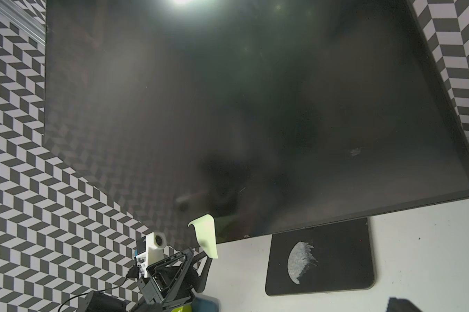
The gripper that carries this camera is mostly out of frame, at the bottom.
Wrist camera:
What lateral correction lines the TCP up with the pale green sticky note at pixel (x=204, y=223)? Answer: 3.3 in to the left, roughly.
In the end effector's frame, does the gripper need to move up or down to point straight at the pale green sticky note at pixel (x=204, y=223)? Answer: The gripper should go down.
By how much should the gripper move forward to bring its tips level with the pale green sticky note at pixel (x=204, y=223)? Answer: 10.1 in in the pointing direction.
